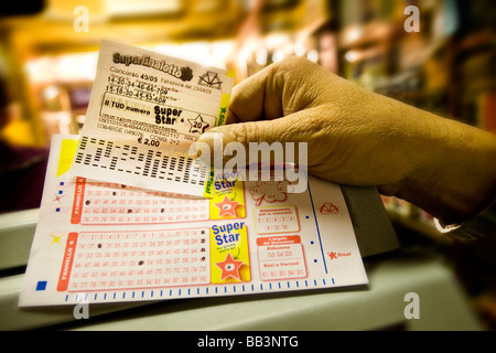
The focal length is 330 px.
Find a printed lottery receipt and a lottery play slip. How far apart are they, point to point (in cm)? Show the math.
Printed lottery receipt: at (150, 120), depth ≈ 18.0 cm
Lottery play slip: at (168, 212), depth ≈ 17.0 cm
Gap across the image ≈ 5.0 cm
Depth gap = 18.0 - 17.0 = 1.0 cm
Distance = √(gap across the image² + depth gap²) = √(5.0² + 1.0²) = 5.1 cm
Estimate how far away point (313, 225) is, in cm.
17.4
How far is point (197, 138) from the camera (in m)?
0.185
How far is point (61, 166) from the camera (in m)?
0.173
